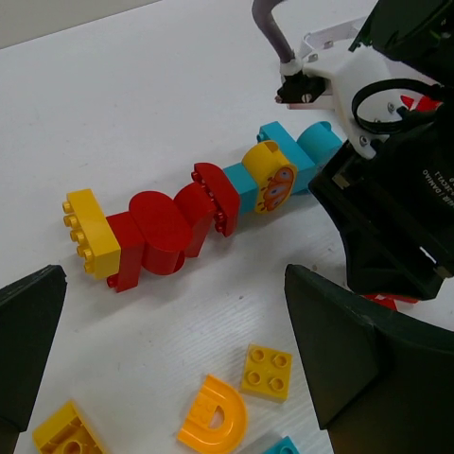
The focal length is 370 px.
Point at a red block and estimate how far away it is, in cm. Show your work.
Location: (161, 222)
Edges: (153, 191), (173, 273)
Span in pixels = √((173 - 153)² + (273 - 191)²) = 84 px
Actual span ≈ 6.7 cm
Depth = focal length · actual span / span in pixels = 370 · 6.7 / 84 = 29.5 cm
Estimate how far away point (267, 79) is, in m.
0.46
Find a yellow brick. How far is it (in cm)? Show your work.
Location: (266, 375)
Edges: (262, 398), (272, 349)
Span in pixels = √((272 - 262)² + (398 - 349)²) = 50 px
Actual span ≈ 3.3 cm
Depth = focal length · actual span / span in pixels = 370 · 3.3 / 50 = 24.4 cm
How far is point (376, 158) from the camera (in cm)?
20.5
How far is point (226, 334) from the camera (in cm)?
29.0
